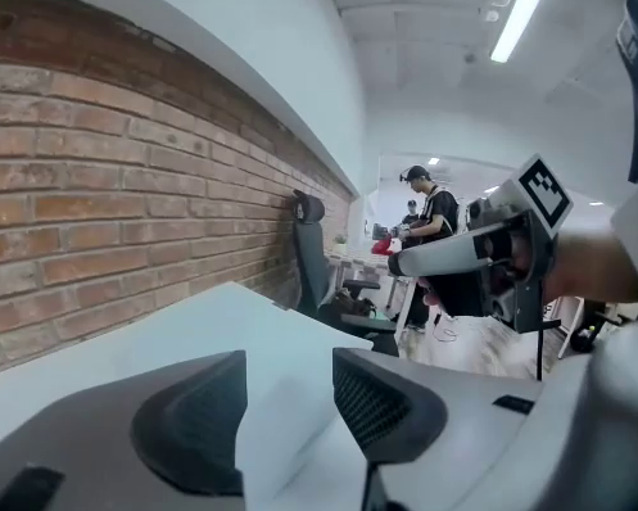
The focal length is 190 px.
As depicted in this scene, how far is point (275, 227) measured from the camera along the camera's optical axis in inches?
35.27

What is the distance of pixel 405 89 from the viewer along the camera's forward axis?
230.1 centimetres

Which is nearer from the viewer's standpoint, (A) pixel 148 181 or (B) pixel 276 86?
(A) pixel 148 181

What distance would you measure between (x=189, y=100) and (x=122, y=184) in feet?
0.942

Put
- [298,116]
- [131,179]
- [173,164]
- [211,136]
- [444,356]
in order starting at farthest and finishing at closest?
1. [444,356]
2. [298,116]
3. [211,136]
4. [173,164]
5. [131,179]

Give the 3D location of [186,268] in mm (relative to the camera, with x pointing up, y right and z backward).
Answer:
(-38, -365, -460)

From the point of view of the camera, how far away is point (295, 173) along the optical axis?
3.313ft

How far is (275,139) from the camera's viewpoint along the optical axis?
2.521 feet

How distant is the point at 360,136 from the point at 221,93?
2.093 metres

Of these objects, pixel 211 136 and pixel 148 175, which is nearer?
pixel 148 175

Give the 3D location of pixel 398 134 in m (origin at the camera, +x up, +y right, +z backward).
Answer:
(1.718, 1.172, -2.444)

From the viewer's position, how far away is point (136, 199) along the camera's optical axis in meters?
0.300

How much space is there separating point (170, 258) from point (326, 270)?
3.088 feet

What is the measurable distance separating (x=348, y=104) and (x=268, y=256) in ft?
4.978

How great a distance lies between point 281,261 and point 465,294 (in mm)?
904

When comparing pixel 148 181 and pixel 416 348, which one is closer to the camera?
pixel 148 181

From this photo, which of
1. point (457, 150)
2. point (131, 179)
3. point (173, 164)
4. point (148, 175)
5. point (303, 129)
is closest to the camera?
point (131, 179)

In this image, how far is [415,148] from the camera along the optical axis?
2.404 metres

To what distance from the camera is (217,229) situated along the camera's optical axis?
551 mm

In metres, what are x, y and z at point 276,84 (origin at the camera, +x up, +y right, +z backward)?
(0.548, -0.118, -0.484)

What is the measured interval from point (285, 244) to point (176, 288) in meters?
0.636

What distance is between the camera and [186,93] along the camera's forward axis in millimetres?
340

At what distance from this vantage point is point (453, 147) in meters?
2.221
